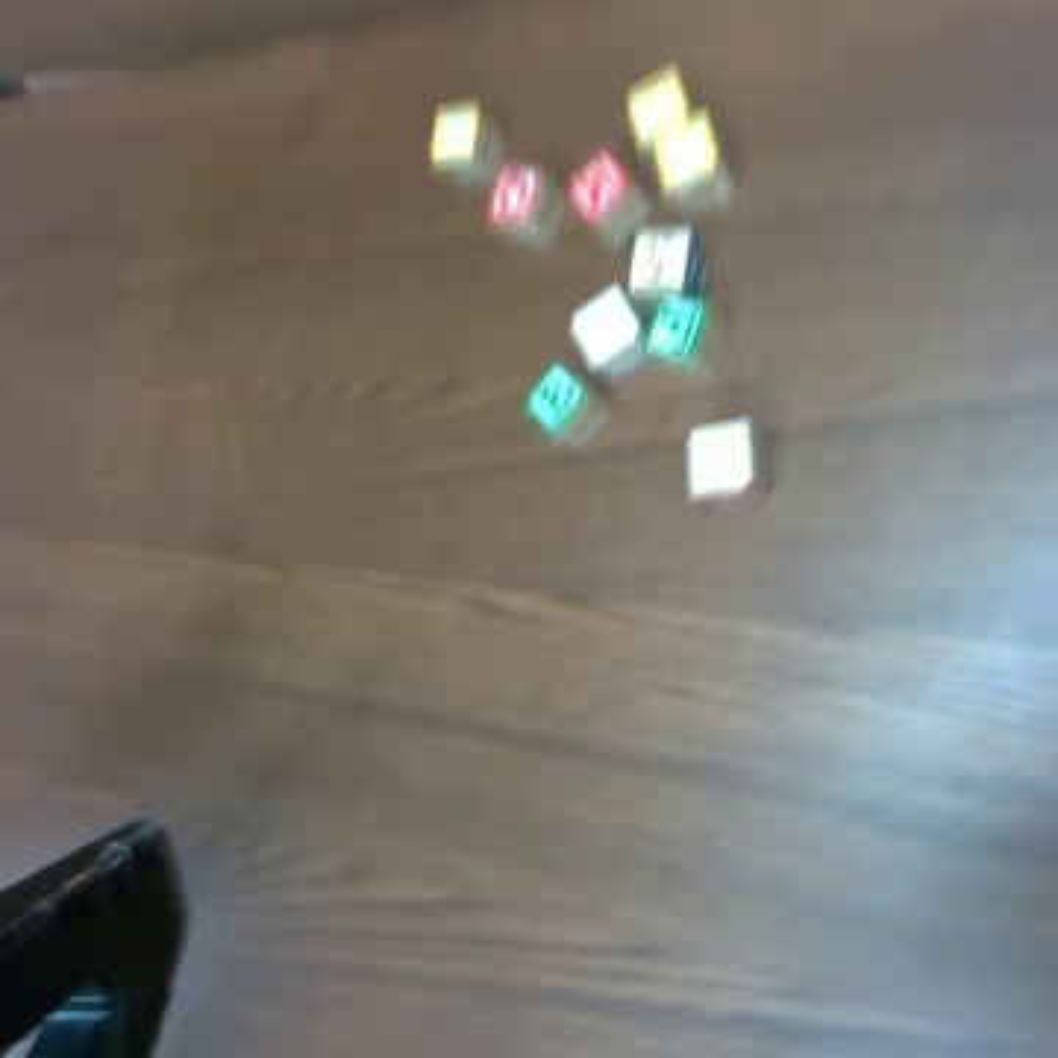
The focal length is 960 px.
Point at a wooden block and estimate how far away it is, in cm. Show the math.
Position in the image: (527, 210)
Endpoints: (515, 239), (538, 169)
Span in pixels = √((538 - 515)² + (239 - 169)²) = 74 px
Actual span ≈ 4.1 cm
Depth = focal length · actual span / span in pixels = 960 · 4.1 / 74 = 53.2 cm
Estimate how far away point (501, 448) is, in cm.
54.6
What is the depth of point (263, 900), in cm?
56.6
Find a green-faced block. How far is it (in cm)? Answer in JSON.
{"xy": [677, 327], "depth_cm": 47.6}
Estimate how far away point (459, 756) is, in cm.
52.4
